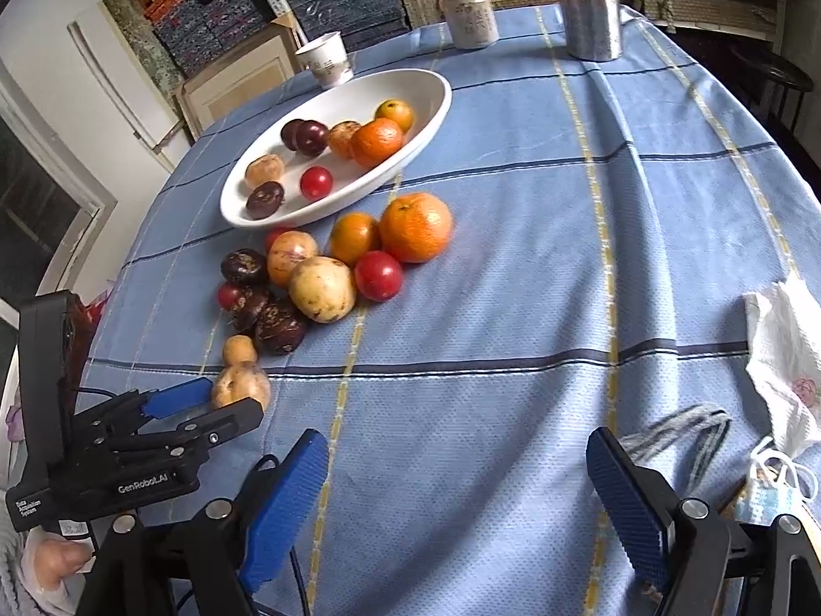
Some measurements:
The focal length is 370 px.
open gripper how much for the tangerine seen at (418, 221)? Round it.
around 2 inches
